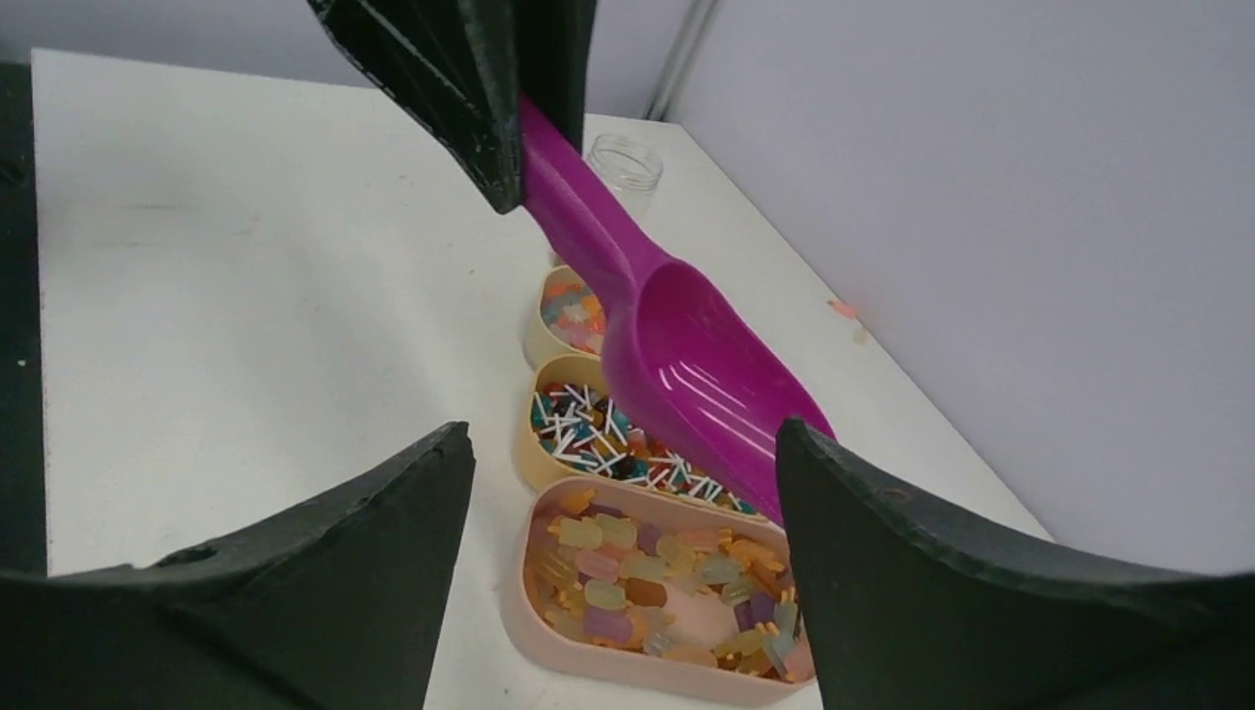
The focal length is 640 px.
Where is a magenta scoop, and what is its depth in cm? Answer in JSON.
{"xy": [699, 380], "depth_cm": 23.3}
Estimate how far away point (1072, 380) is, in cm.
57.0
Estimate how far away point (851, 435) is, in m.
0.582
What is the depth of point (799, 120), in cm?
76.9
